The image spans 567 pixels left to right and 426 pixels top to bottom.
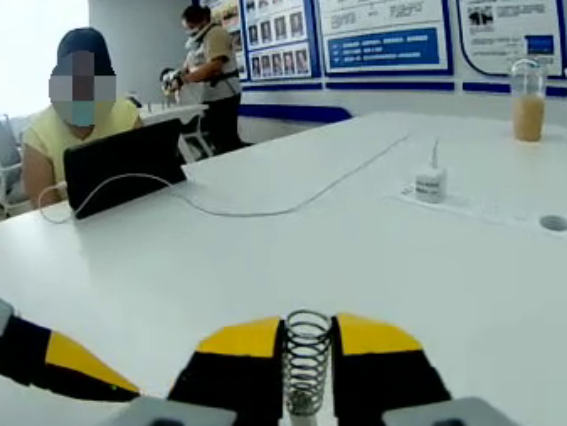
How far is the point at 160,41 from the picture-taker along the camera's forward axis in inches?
164.76

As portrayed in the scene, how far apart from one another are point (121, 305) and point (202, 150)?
7.379 feet

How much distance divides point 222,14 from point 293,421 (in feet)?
14.412

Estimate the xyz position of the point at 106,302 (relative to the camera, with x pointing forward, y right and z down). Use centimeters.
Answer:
(31.1, -17.3, 9.3)

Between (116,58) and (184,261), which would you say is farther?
(116,58)

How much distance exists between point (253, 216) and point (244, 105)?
3801 millimetres

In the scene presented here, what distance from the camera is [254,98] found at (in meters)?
3.810

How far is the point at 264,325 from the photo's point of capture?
101 mm

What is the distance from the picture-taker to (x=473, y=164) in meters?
0.542

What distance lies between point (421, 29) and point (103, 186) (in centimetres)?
220.4

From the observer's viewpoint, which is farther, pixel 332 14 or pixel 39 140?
pixel 332 14

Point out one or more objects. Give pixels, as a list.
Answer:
- spring (305,356)

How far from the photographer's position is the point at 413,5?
6.357 ft

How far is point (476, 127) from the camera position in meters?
0.783

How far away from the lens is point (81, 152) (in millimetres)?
490

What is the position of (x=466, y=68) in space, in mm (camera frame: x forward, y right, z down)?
(1853, 1145, -869)

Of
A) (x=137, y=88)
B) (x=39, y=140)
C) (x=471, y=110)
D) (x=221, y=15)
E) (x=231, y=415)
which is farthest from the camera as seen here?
(x=137, y=88)

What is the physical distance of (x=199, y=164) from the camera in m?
0.759
